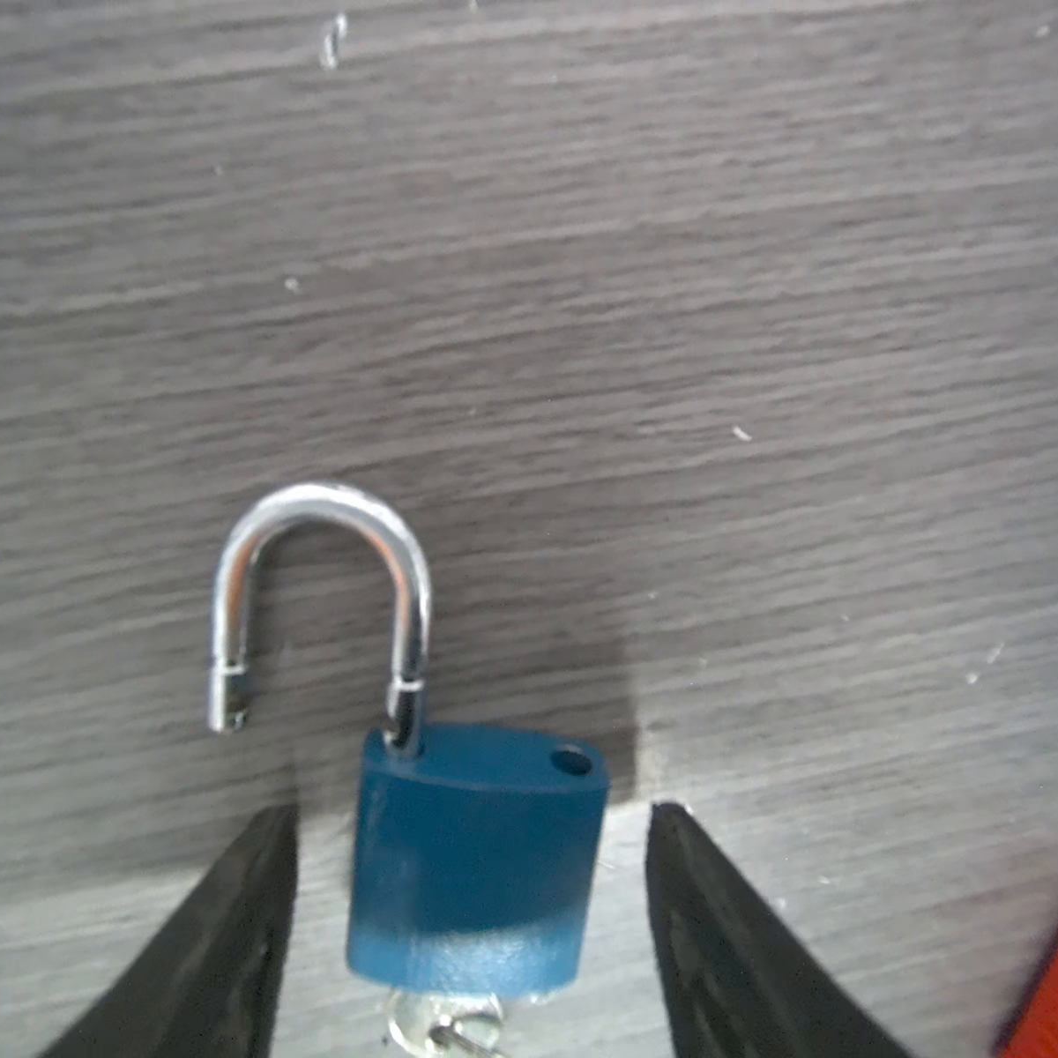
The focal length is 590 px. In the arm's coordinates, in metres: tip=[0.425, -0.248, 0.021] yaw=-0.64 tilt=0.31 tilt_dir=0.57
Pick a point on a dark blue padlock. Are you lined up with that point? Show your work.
Dark blue padlock: pixel (481, 802)
Going straight down, the gripper lands at: (460, 847)
Gap right in the image ~ 0.002 m
Gap up in the image ~ 0.013 m
Image right, in the arm's axes = (cos(yaw), sin(yaw)) = (cos(-0.64), sin(-0.64)) = (0.802, -0.597)
Image up, in the arm's axes = (-sin(yaw), cos(yaw)) = (0.597, 0.802)
Move = gap right * image right + gap up * image up = 0.002 * (0.802, -0.597) + 0.013 * (0.597, 0.802) = (0.009, 0.009) m
Target = tip + move = (0.425, -0.248) + (0.009, 0.009) = (0.434, -0.239) m
Distance to move = sqrt(0.009**2 + 0.009**2) = 0.013 m
Lined up (within 0.02 m)? 0.013 < 0.02, so yes
